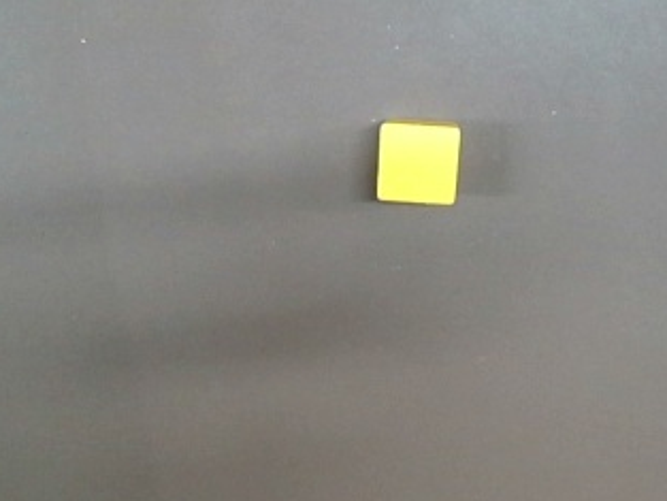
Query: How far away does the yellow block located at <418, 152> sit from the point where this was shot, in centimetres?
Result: 52.6cm
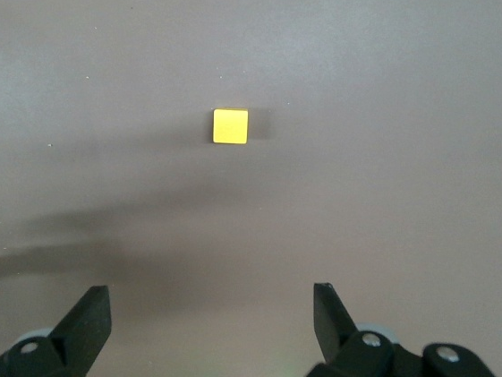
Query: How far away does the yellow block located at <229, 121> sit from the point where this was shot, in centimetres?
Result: 51.8cm
